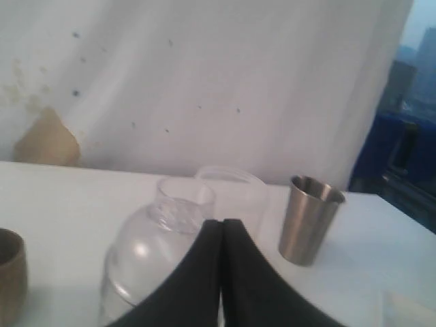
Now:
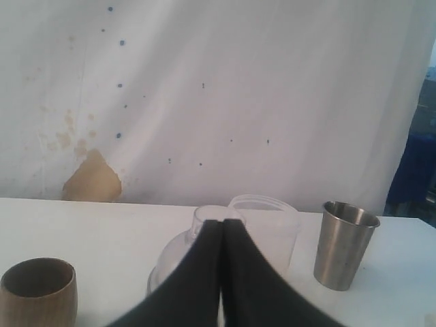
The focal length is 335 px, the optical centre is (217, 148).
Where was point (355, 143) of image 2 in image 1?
[326, 117]
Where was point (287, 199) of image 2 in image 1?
[255, 170]
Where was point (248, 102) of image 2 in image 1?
[221, 67]
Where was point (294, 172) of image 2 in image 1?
[264, 143]
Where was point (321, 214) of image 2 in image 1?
[288, 187]
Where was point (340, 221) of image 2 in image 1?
[307, 196]
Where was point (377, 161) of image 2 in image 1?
[346, 137]
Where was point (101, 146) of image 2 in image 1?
[56, 104]
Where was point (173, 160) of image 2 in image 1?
[138, 124]
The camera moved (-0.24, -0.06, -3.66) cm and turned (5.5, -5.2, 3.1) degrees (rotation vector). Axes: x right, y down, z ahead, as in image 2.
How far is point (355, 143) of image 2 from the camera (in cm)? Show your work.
In image 1: (326, 117)
Lens distortion: small
Without the rotation = (326, 117) rotated by (-5.5, 5.2, -3.1) degrees = (359, 142)
Disparity in x = 359 - 355 = 4 px, too small to triangulate
Depth ~ 83.0 cm
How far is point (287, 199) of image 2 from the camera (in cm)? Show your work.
In image 1: (255, 170)
Lens distortion: small
Without the rotation = (255, 170) rotated by (-5.5, 5.2, -3.1) degrees = (289, 200)
Disparity in x = 289 - 287 = 2 px, too small to triangulate
Depth ~ 82.3 cm
